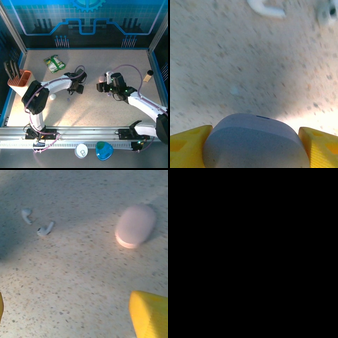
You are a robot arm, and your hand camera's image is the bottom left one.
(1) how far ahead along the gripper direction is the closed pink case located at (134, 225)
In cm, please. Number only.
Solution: 12.7
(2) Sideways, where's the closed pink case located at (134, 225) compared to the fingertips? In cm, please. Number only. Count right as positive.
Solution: 8.9
